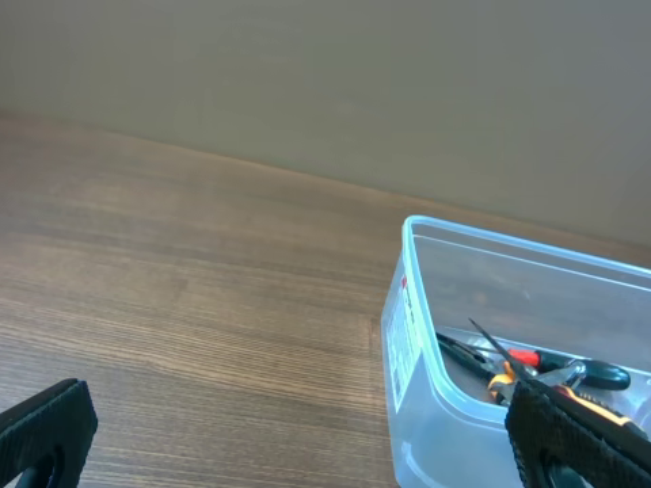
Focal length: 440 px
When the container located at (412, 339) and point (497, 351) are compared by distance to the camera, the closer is the container located at (412, 339).
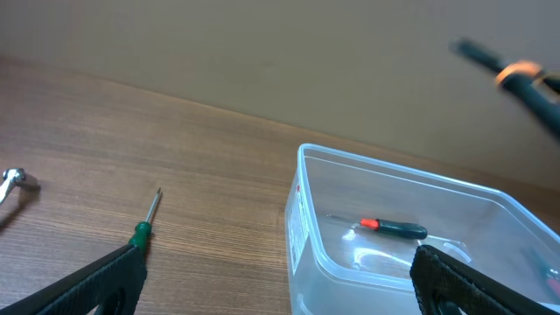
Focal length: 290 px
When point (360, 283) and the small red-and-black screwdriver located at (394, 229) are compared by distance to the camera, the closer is point (360, 283).
